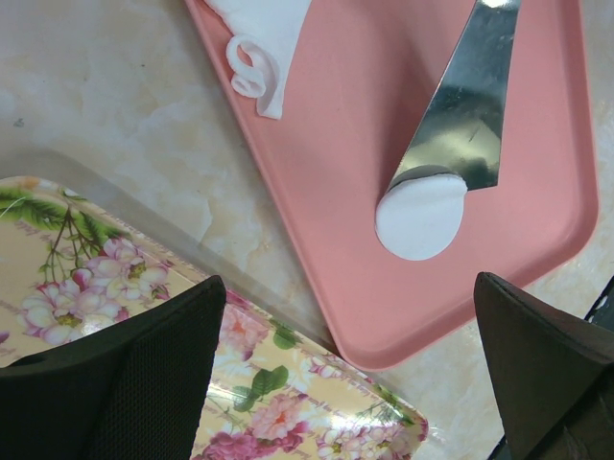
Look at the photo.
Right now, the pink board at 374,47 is 140 mm from the gripper tips.
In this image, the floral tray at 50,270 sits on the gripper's left.
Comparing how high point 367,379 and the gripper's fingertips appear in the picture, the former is lower.
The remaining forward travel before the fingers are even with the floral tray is 27 mm.
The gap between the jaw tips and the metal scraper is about 125 mm.
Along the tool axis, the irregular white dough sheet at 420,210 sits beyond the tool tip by 97 mm.
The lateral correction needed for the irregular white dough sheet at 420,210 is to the right.
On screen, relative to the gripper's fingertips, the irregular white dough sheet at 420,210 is higher.
